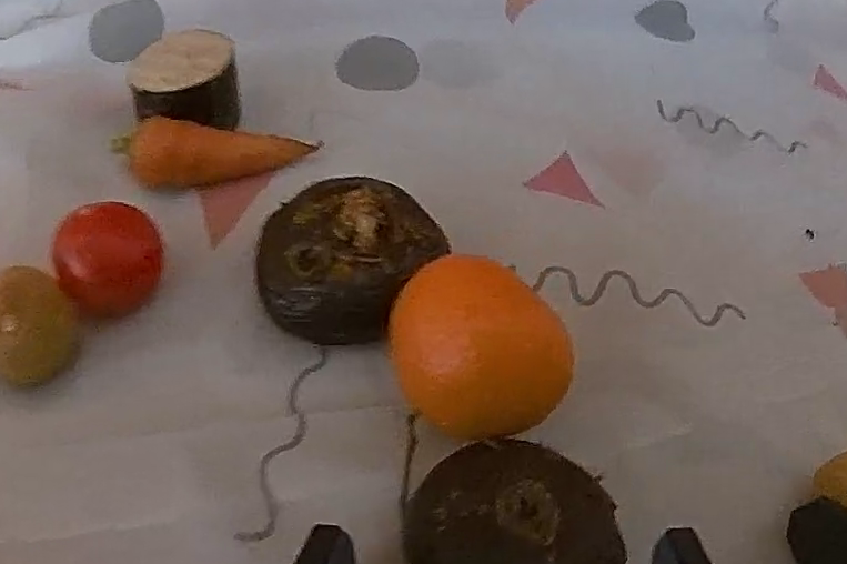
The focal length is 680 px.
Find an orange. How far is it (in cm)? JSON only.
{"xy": [482, 348], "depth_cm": 13.1}
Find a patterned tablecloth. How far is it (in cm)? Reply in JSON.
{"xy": [840, 53], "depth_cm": 31.7}
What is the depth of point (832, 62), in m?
0.310
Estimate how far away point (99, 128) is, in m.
0.191
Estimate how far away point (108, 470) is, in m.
0.131
